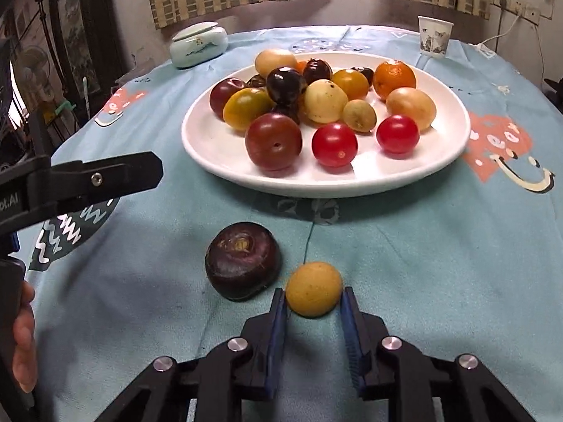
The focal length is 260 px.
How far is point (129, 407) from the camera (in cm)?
4.4
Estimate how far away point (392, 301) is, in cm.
12.6
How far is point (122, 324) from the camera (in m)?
0.118
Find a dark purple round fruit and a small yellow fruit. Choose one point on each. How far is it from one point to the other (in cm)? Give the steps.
Dark purple round fruit: at (242, 260), depth ≈ 12.5 cm
Small yellow fruit: at (314, 289), depth ≈ 11.5 cm
Offset across the image ≈ 3.8 cm
Depth offset = 12.5 − 11.5 = 1.0 cm
Total distance = √(offset across the image² + depth offset²) = √(3.8² + 1.0²) = 3.9 cm
